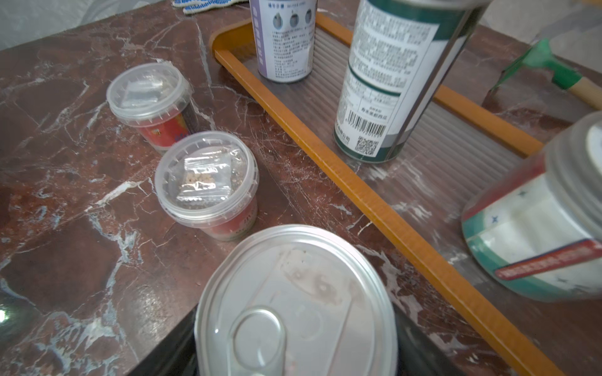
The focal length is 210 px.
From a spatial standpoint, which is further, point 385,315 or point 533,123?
point 533,123

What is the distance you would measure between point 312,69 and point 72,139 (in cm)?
31.4

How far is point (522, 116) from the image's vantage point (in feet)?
0.856

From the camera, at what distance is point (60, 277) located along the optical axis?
0.583 feet

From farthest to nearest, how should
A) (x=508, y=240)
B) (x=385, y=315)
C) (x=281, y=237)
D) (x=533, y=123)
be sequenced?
(x=533, y=123)
(x=508, y=240)
(x=281, y=237)
(x=385, y=315)

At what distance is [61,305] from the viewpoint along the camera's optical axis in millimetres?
168

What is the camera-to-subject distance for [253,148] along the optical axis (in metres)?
0.242

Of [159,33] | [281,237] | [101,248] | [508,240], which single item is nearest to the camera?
[281,237]

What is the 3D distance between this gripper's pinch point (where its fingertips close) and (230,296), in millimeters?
29

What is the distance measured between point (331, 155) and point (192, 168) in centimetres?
12.3

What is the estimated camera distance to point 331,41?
33.3 cm

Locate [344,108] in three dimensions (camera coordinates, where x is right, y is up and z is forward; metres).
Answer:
(0.045, 0.068, 0.189)

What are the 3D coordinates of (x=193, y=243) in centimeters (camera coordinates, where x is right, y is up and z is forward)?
(-9.0, -4.5, 19.0)

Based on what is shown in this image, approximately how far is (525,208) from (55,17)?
29.13 inches

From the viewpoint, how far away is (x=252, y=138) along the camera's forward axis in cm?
25.0

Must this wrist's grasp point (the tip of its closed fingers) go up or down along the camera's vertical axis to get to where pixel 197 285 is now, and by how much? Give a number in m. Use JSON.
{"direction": "down", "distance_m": 0.022}

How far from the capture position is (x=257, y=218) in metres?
0.201

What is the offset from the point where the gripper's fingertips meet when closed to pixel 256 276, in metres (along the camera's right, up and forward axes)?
(-0.018, 0.014, 0.001)

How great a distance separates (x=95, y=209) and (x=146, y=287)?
0.099 meters

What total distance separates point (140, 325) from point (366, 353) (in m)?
0.170

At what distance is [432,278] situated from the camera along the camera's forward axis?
0.152 meters

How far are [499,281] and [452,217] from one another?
2.26 inches

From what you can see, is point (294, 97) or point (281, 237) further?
point (294, 97)

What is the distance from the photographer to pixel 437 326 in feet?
0.512

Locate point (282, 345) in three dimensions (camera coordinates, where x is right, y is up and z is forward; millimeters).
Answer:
(-4, -55, 81)

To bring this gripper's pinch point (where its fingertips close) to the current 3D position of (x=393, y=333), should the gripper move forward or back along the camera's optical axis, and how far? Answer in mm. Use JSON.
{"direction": "back", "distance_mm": 18}

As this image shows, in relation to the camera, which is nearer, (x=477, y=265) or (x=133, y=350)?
(x=133, y=350)
